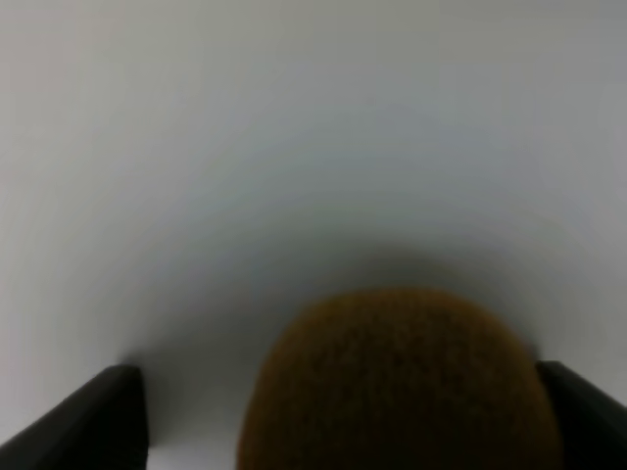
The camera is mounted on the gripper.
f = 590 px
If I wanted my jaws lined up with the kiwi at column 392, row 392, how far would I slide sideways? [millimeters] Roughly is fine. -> Right 9 millimeters.
